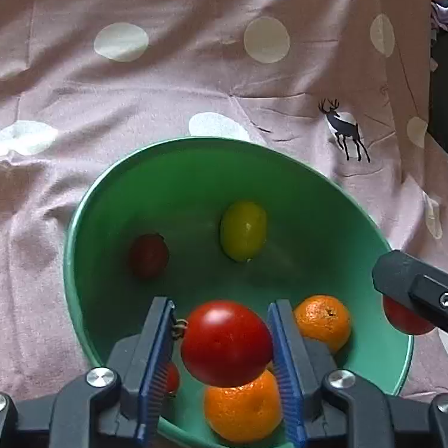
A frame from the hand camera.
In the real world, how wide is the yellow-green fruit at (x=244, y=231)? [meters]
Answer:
0.036m
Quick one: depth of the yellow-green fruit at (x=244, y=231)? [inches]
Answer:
Looks like 10.6in.
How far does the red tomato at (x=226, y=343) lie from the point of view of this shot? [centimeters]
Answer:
The depth is 10.3cm.
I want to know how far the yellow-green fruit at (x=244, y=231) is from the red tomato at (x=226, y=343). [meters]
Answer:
approx 0.168m
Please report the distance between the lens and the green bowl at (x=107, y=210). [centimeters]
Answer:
Looks like 20.6cm.
